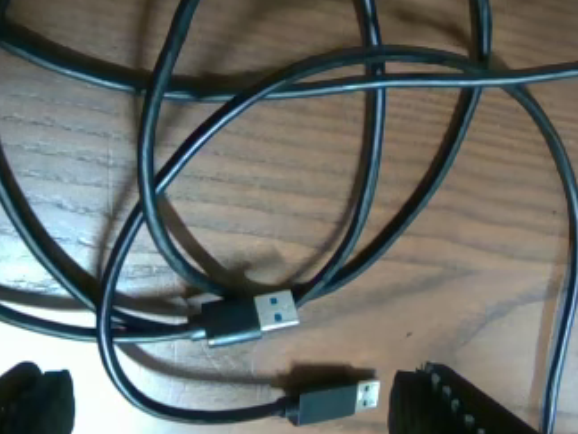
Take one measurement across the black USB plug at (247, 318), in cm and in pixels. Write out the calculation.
Actual span ~ 3.0 cm
Endpoints: (202, 326), (296, 310)
Span in pixels = sqrt((296 - 202)**2 + (326 - 310)**2) = 95 px
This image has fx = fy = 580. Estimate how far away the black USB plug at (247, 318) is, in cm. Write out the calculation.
Depth = focal length * actual span / span in pixels = 580 * 3.0 / 95 = 18.3 cm
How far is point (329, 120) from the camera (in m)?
0.19
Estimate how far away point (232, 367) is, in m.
0.21
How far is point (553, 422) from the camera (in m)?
0.28
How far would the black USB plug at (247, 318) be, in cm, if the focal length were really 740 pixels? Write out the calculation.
Depth = focal length * actual span / span in pixels = 740 * 3.0 / 95 = 23.4 cm
